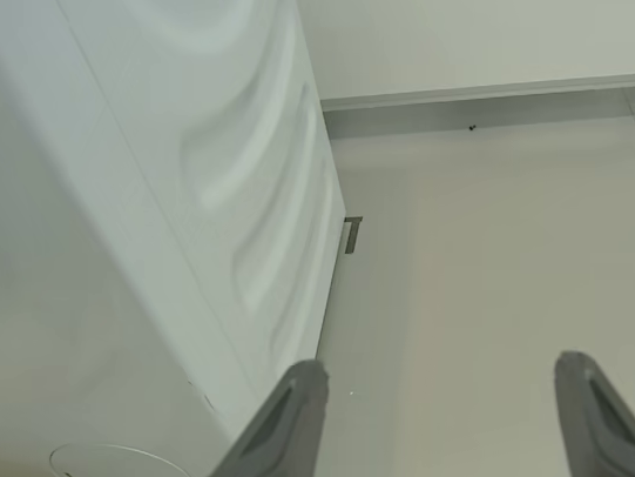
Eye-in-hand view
Q: the depth at the surface at [114, 390]? (Unit: meters)
A: 0.394 metres.
Q: What depth does the camera see the surface at [465, 299] at? (Unit: meters)
A: 0.654 metres.
Q: Say the depth of the surface at [529, 380]. (Unit: meters)
A: 0.547 metres.
Q: Tell me how far into the scene the surface at [398, 86] sits, measured from the camera. (Unit: meters)
A: 0.918 metres.
Q: Estimate how far from the lens the surface at [186, 226] is. (Unit: meters)
A: 0.373 metres.
Q: Does the surface at [180, 103] fall at a range of less than 0.2 metres from the camera? Reply YES or NO.
A: NO.
